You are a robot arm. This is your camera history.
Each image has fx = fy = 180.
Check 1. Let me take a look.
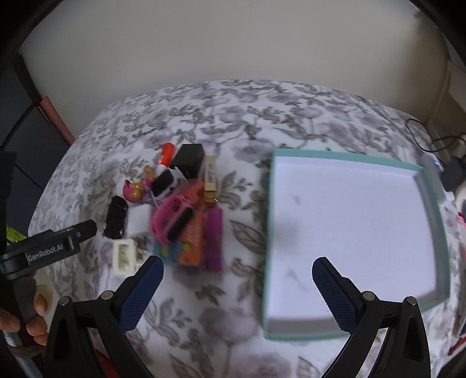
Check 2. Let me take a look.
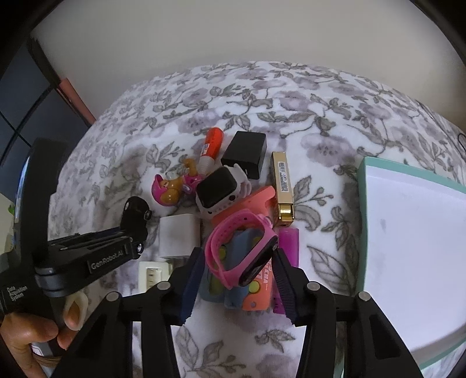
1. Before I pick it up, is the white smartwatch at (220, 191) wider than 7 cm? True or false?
false
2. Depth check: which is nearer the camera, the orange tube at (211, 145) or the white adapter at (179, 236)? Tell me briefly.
The white adapter, I think.
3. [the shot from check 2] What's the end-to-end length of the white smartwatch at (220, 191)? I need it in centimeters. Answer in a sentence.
I'd guess 5.3 cm.
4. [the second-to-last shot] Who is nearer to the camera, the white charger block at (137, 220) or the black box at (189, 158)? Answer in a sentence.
That's the white charger block.
